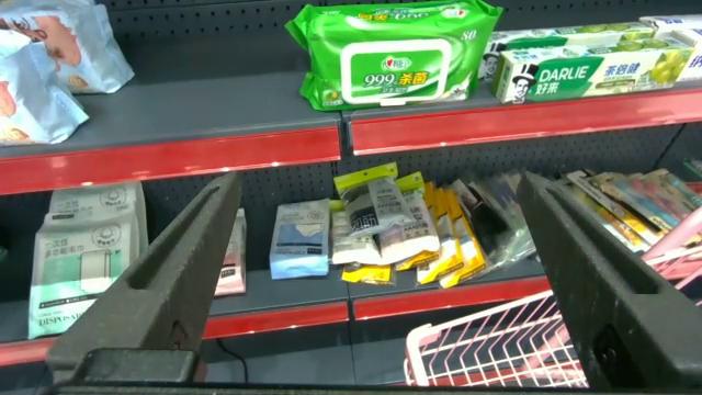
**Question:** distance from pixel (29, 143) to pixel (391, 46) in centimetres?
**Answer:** About 40.3 centimetres.

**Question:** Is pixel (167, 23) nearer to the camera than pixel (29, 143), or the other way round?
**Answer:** Pixel (29, 143).

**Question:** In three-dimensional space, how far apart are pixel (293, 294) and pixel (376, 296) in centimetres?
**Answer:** About 16.6 centimetres.

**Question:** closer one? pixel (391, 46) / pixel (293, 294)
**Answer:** Pixel (391, 46).

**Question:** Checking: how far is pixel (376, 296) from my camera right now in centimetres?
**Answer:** About 70.4 centimetres.

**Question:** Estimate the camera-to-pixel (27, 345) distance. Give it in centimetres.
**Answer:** About 66.7 centimetres.

